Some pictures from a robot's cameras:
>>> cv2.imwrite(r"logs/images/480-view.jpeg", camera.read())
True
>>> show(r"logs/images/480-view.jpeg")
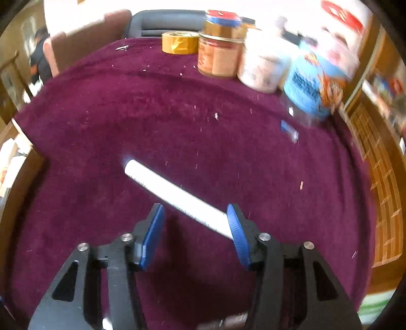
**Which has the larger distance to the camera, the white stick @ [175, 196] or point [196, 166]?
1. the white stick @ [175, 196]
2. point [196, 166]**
2.

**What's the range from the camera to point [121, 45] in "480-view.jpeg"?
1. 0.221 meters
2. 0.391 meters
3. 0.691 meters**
2.

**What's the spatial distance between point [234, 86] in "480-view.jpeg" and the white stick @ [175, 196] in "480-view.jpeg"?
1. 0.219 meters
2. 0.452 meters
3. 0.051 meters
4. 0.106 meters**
1.

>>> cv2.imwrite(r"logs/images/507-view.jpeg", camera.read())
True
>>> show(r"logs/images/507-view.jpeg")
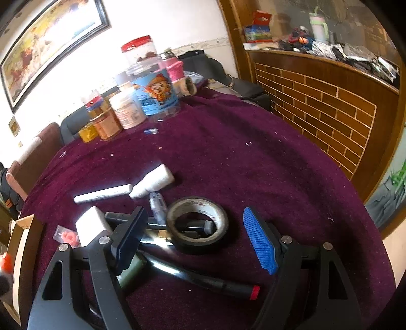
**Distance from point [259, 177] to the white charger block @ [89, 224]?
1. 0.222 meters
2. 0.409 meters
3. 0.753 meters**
1.

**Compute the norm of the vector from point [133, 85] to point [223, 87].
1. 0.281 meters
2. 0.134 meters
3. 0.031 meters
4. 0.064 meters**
1.

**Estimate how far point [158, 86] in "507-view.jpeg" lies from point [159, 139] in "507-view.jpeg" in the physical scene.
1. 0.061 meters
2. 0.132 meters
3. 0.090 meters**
2.

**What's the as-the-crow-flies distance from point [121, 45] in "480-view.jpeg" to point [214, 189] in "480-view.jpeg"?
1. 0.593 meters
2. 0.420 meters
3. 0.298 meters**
1.

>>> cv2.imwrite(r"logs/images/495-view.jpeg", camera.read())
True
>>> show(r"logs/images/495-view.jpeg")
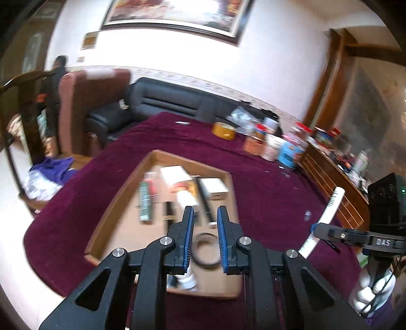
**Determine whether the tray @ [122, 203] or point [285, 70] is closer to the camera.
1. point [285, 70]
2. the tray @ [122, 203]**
2.

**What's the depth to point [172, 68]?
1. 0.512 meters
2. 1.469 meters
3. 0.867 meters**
2.

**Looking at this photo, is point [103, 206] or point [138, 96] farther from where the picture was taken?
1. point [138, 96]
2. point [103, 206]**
1.

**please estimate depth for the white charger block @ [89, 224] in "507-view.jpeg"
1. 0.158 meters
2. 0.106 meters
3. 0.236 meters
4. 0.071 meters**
1.

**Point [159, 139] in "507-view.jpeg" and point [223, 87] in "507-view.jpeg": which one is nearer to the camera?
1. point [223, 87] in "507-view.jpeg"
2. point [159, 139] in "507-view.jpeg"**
2.

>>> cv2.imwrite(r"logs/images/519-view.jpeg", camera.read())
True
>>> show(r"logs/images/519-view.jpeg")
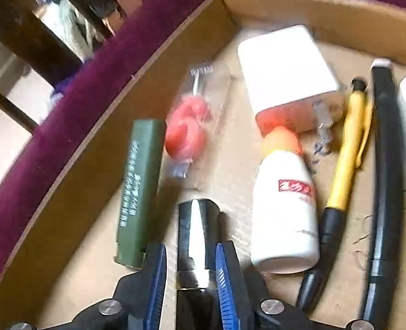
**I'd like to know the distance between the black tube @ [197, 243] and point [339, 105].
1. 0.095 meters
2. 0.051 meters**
1.

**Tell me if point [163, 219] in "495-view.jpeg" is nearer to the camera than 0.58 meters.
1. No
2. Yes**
2.

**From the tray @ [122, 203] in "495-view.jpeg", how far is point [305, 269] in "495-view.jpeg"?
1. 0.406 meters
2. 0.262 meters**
2.

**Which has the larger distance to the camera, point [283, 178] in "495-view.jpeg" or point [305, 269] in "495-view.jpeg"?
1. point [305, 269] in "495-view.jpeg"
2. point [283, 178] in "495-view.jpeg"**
2.

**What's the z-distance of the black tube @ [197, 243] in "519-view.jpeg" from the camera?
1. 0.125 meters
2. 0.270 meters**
1.

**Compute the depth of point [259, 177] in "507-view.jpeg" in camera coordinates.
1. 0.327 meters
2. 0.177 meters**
2.

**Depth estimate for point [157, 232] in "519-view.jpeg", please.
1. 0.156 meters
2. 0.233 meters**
1.

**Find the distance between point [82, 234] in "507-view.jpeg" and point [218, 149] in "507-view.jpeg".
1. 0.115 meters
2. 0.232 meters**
2.

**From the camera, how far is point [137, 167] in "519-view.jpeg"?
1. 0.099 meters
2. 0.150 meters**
2.

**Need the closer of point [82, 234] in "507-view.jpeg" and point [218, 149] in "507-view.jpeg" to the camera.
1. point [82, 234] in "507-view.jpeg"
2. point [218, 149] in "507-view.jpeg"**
1.

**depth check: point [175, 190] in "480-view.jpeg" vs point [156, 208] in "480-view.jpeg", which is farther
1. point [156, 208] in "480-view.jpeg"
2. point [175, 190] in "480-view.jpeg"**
2.

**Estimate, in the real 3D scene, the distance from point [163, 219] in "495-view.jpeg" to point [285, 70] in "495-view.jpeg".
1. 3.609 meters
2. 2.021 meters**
2.

